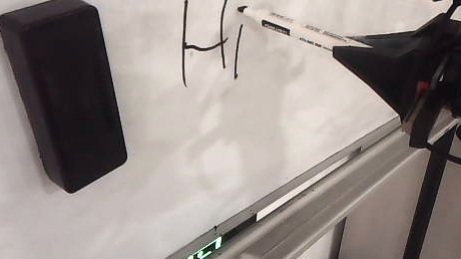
Distance from camera: which is greater, the marker at (307, 33) or the black eraser block at (53, 38)? Answer: marker
